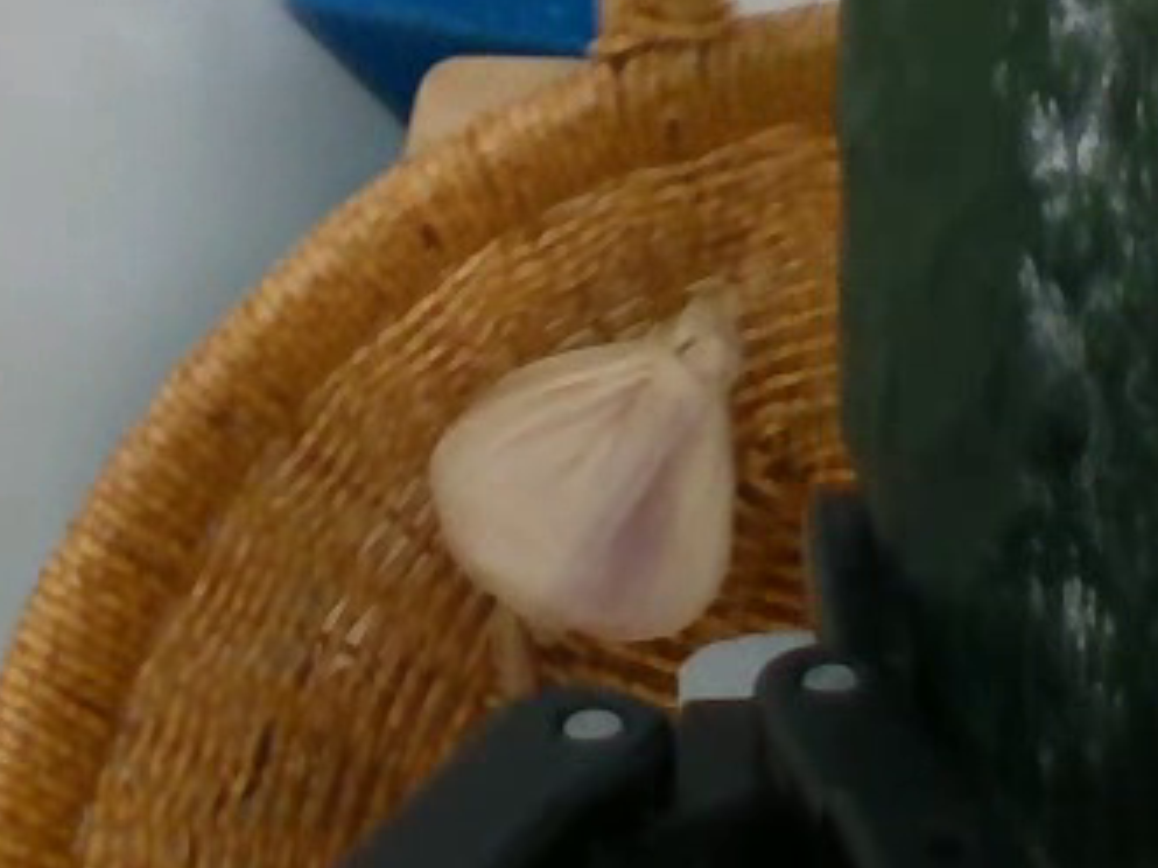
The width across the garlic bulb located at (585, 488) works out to 48 millimeters.
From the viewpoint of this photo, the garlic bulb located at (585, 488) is 320 millimeters away.
